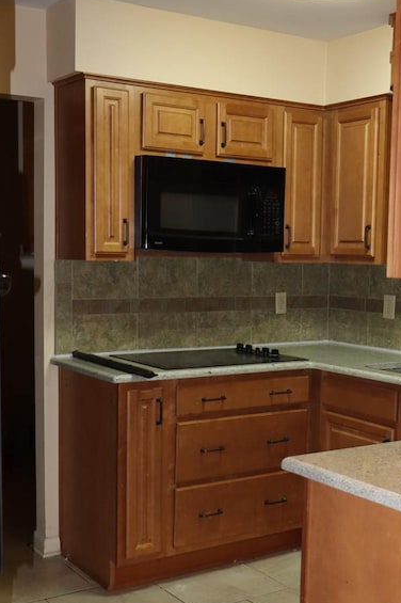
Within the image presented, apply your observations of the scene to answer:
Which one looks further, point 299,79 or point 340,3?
point 299,79

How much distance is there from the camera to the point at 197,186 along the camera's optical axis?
3.78 meters

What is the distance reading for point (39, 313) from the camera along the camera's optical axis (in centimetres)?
388

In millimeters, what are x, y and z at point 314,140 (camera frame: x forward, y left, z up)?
(4224, -565, 799)

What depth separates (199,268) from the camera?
426 centimetres

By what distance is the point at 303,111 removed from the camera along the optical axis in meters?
4.19

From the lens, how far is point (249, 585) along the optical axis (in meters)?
3.58

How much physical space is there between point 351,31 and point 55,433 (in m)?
2.34

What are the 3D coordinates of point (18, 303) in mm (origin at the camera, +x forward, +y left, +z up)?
(5173, 1086, -15)

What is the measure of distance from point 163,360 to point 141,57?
52.0 inches

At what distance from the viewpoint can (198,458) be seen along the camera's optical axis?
3648mm

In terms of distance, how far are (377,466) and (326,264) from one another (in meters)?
2.86

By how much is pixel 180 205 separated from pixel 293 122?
825 millimetres

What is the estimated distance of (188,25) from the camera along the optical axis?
3.85 m

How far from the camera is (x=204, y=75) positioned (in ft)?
12.8

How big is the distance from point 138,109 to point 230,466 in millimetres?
1608

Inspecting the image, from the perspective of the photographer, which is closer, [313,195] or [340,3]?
[340,3]

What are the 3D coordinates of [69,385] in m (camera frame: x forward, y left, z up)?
(3.82, 0.58, -0.38)

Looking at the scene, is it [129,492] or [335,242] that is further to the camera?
[335,242]

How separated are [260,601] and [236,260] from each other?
172cm

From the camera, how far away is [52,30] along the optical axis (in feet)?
12.5
